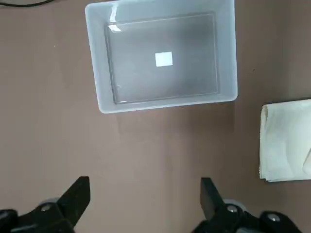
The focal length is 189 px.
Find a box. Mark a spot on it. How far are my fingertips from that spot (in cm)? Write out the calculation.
Where the fingertips would meet: pixel (146, 180), depth ≈ 15.6 cm
Box: pixel (165, 103), depth ≈ 47.2 cm
Forward = object depth − fingertip depth = 47.2 − 15.6 = 31.6 cm
Right of the fingertips ≈ 3.1 cm
Down from the fingertips ≈ -9.1 cm
Distance = √(forward² + right² + down²) = √(31.6² + 3.1² + (-9.1)²) = 33.0 cm
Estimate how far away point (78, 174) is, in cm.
57.8
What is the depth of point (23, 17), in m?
0.509
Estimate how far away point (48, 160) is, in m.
0.572
